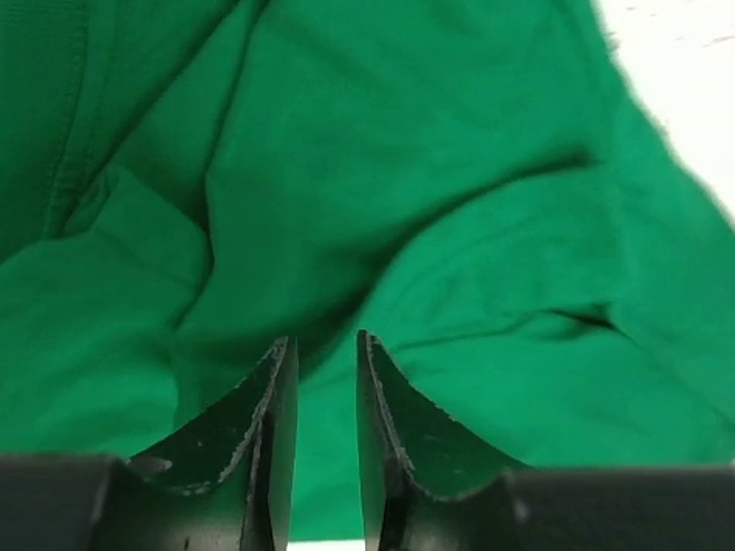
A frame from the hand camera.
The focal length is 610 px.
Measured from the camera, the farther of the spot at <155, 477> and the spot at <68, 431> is the spot at <68, 431>.
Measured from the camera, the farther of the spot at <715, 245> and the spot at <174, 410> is the spot at <715, 245>.
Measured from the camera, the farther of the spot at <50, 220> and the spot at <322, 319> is the spot at <322, 319>.
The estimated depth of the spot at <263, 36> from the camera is 0.150 m.
